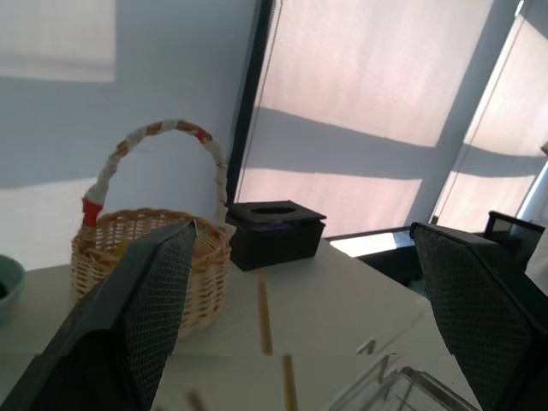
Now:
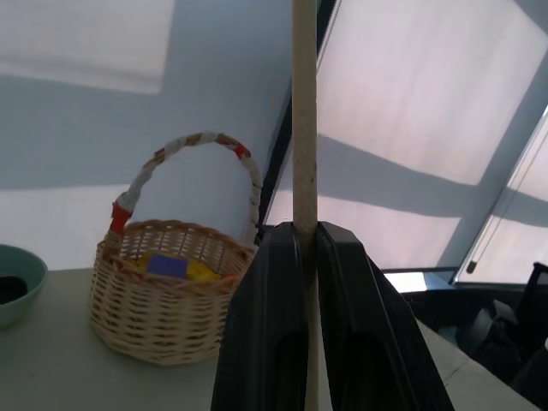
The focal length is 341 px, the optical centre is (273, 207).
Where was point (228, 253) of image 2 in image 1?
[201, 234]
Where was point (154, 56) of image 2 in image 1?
[103, 44]
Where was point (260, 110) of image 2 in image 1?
[218, 90]
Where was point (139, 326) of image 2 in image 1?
hidden
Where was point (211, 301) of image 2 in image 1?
[191, 280]
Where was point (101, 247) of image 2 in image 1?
[76, 241]
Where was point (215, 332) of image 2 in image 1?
[197, 308]
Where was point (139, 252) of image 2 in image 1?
[115, 242]
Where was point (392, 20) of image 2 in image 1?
out of view
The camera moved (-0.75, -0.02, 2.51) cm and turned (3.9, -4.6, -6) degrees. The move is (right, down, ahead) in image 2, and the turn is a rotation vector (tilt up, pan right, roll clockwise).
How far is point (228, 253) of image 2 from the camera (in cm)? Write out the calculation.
In image 1: (201, 234)
Lens distortion: small
Corrected for the turn = (201, 234) rotated by (-3.9, 4.6, 6) degrees = (225, 251)
Shift in x = 225 - 228 = -3 px, too small to triangulate
Depth by eye ≈ 50.2 cm
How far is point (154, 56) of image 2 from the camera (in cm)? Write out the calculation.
In image 1: (103, 44)
Lens distortion: small
Corrected for the turn = (103, 44) rotated by (-3.9, 4.6, 6) degrees = (156, 62)
Shift in y = 62 - 56 = 6 px, too small to triangulate
Depth by eye ≈ 61.9 cm
